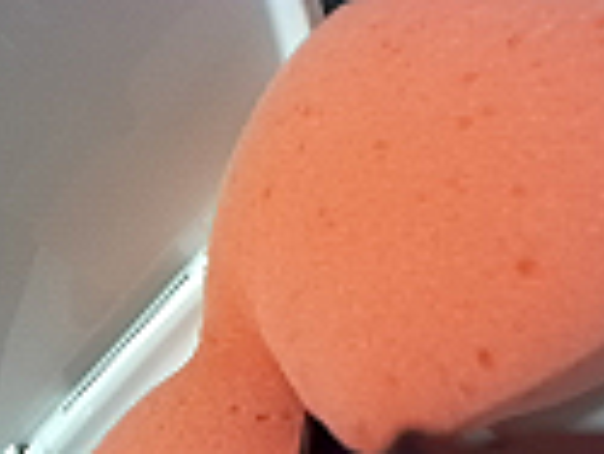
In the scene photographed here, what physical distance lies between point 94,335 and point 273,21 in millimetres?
170

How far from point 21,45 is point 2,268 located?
9.2 centimetres

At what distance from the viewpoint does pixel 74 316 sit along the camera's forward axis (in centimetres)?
19.8

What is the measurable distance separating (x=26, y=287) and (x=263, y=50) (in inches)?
5.79

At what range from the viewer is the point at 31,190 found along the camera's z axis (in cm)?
16.3

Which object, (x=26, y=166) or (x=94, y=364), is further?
(x=94, y=364)

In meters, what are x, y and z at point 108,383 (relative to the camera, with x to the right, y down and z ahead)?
(-0.095, 0.078, 0.202)

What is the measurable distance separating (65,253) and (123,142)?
58 millimetres

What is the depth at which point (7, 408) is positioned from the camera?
0.683 ft

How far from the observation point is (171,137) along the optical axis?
6.98 inches

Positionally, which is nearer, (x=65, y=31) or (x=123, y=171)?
(x=65, y=31)

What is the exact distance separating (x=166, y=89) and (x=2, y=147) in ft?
0.212

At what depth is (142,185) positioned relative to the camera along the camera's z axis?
183 mm

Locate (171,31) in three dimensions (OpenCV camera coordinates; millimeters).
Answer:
(-49, -73, 156)

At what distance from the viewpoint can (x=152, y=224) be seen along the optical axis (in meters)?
0.194

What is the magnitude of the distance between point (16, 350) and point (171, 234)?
9.3 centimetres

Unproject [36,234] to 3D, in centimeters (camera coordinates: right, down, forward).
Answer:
(-11.3, 0.3, 17.2)

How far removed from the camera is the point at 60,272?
0.608ft

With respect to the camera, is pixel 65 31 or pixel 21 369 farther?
pixel 21 369

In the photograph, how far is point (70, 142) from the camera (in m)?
0.160

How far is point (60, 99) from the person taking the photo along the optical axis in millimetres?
151
